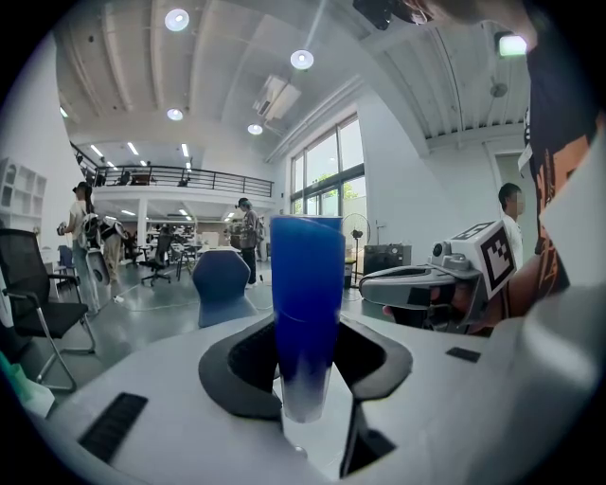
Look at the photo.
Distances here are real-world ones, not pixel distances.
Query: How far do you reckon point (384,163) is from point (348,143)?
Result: Around 62.7 inches, point to point.
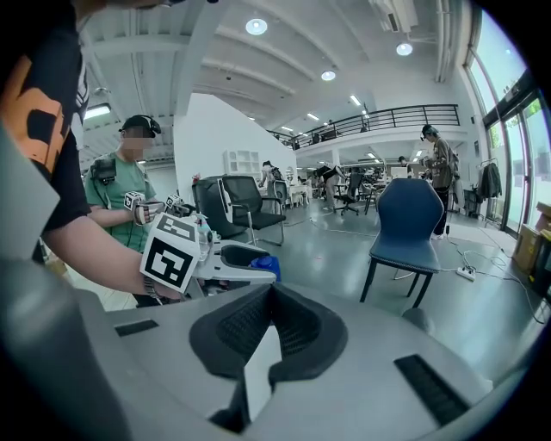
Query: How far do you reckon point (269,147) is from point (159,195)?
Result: Around 163.3 inches, point to point.
